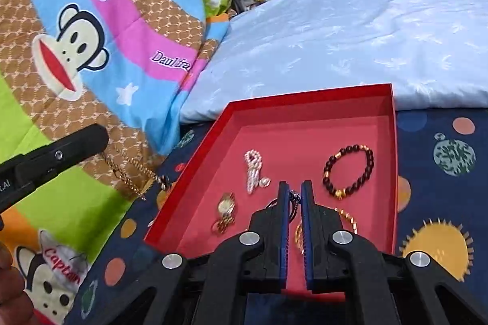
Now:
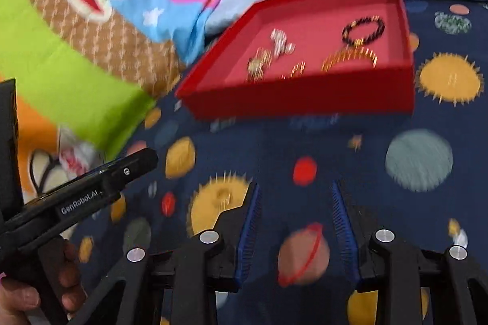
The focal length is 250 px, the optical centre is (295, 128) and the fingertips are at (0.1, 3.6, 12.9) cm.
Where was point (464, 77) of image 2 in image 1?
[452, 253]
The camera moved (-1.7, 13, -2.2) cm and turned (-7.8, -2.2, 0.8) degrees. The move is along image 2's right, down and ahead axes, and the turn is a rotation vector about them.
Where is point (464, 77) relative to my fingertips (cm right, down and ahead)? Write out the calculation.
Match in image 1: (452, 253)
Lens distortion: too large to triangulate
Depth by eye: about 19.1 cm
Right of the camera: about 15.8 cm
Down from the camera: about -4.8 cm
Offset = (right, down, depth) - fingertips = (15.8, -4.8, 19.1) - (0.1, 3.6, 12.9) = (15.7, -8.4, 6.2) cm
Between the fingers? no
